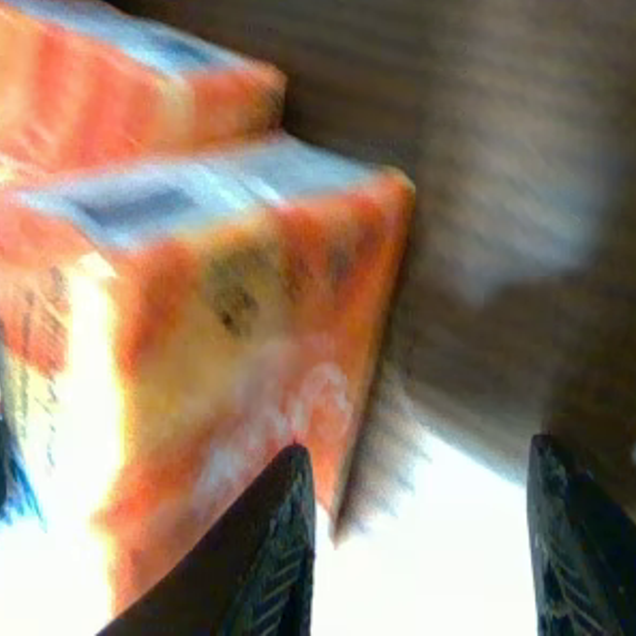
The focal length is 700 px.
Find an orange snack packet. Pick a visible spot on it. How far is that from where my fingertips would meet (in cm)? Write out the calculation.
Where the fingertips would meet: pixel (407, 502), depth ~ 9.5 cm
Orange snack packet: pixel (185, 275), depth ~ 6.6 cm
Forward = object depth - fingertip depth = 6.6 - 9.5 = -2.9 cm
Right of the fingertips ~ -2.1 cm
Down from the fingertips ~ -3.2 cm
Distance = sqrt(forward**2 + right**2 + down**2) = sqrt((-2.9)**2 + (-2.1)**2 + (-3.2)**2) = 4.8 cm
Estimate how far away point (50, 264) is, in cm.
6.2
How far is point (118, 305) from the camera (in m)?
0.061
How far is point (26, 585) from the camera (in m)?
0.081
